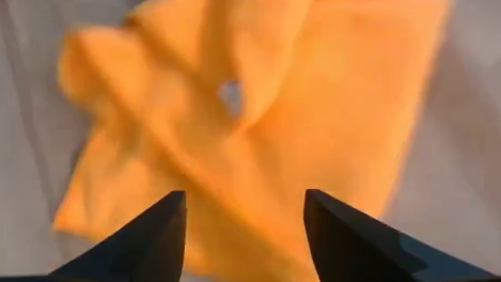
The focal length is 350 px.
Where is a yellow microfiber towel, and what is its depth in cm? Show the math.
Location: (309, 27)
Opposite edges: (67, 37), (401, 159)
Apparent span = √((401 − 67)² + (159 − 37)²) = 356 px
Actual span ≈ 22.4 cm
Distance from the camera = focal length × actual span ÷ apparent span = 350 × 22.4 ÷ 356 = 22.0 cm
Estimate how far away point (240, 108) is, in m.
0.199
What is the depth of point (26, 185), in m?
0.224
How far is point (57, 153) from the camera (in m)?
0.227
